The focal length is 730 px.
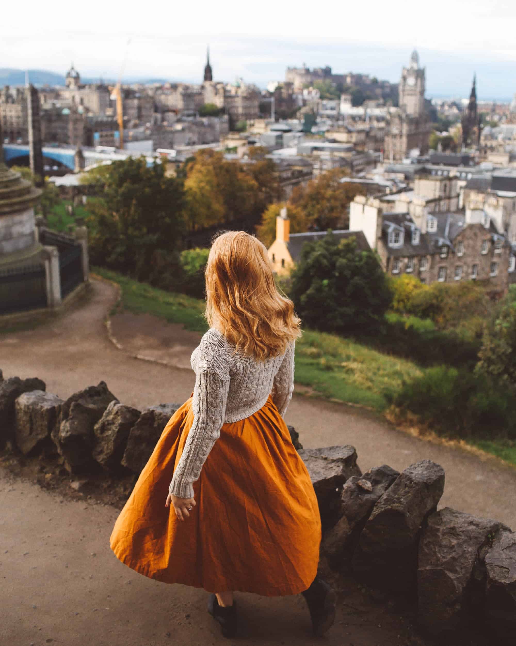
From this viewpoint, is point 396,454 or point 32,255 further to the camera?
point 32,255

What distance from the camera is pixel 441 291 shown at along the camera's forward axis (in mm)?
40031

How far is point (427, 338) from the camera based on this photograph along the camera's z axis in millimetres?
23703

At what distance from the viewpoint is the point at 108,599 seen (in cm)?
470

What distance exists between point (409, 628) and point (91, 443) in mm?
3045

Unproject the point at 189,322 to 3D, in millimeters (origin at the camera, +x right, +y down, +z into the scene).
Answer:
(-1393, -13, 14859)

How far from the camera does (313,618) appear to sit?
14.4 feet

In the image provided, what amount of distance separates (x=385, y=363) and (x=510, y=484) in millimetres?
6815

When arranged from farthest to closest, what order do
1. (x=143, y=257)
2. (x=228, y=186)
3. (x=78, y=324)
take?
(x=228, y=186), (x=143, y=257), (x=78, y=324)

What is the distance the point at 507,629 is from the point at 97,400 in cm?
384

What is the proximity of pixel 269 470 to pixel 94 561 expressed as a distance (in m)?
1.90

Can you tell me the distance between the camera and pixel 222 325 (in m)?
3.79

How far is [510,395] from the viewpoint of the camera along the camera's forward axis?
1137 centimetres

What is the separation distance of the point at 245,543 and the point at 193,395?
87 cm

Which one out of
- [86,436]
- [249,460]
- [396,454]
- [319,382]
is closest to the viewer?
[249,460]

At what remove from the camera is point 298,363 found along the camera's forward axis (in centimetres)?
1291

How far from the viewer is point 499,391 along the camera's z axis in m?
11.2

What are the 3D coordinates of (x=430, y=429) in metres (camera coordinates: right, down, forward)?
(2.25, 1.38, 9.55)

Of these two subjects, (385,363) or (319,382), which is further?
(385,363)

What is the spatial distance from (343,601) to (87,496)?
2372 millimetres

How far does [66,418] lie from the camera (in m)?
6.36

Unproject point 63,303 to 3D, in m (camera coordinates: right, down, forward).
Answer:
(-4.02, -0.40, 15.20)

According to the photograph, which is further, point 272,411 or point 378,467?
point 378,467
